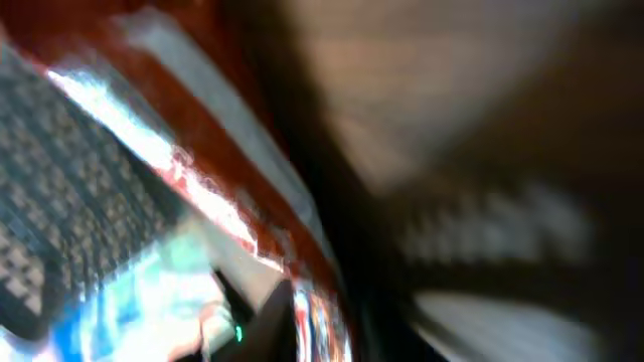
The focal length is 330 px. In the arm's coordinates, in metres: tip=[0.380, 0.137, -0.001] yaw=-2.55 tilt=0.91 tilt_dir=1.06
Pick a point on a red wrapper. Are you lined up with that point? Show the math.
Red wrapper: at (202, 151)
Going straight down, the gripper lands at: (318, 299)
Gap right in the image: about -0.030 m
Gap up in the image: about 0.043 m
Image right, in the arm's axes = (cos(yaw), sin(yaw)) = (cos(-2.55), sin(-2.55)) = (-0.830, -0.558)
Image up, in the arm's axes = (-sin(yaw), cos(yaw)) = (0.558, -0.830)
Move = gap right * image right + gap up * image up = -0.030 * (-0.830, -0.558) + 0.043 * (0.558, -0.830) = (0.049, -0.019) m
Target = tip + move = (0.380, 0.137) + (0.049, -0.019) = (0.429, 0.118) m
Distance to move = sqrt(0.049^2 + (-0.019)^2) = 0.053 m
Lined up (within 0.02 m)? 0.053 >= 0.02, so no
